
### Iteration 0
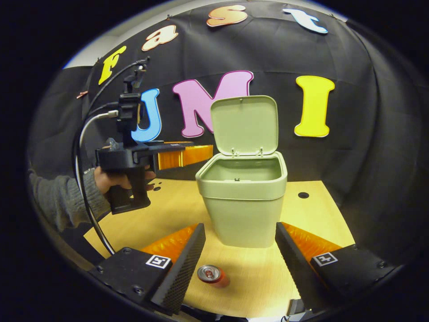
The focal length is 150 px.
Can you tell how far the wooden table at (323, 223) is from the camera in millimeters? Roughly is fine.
It's 341 mm away.

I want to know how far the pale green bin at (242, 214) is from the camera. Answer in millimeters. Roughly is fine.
288 mm, roughly.

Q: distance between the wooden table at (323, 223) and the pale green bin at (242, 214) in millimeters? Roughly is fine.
The distance is about 329 mm.

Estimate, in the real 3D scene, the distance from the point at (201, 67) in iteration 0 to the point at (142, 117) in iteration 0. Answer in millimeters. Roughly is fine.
roughly 400 mm


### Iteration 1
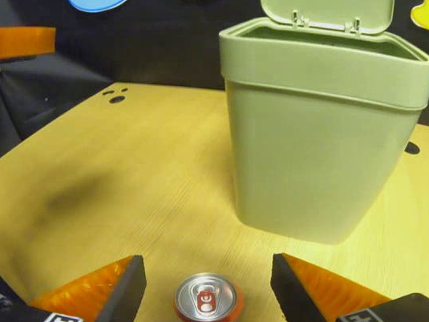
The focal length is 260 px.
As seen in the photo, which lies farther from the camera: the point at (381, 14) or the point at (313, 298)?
The point at (381, 14), I'd say.

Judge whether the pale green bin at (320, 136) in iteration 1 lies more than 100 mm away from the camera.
Yes.

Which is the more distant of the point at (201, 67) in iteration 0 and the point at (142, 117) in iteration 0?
The point at (142, 117) in iteration 0 is the farther one.

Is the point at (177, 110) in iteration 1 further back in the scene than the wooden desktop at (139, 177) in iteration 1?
Yes.

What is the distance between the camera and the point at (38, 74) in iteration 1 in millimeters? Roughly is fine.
Somewhere near 771 mm.

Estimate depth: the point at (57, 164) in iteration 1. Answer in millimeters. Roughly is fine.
493 mm or so.

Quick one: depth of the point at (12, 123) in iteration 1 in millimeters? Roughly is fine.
Depth: 796 mm.

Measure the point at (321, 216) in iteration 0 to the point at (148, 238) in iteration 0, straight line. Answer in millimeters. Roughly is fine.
I'd say 651 mm.

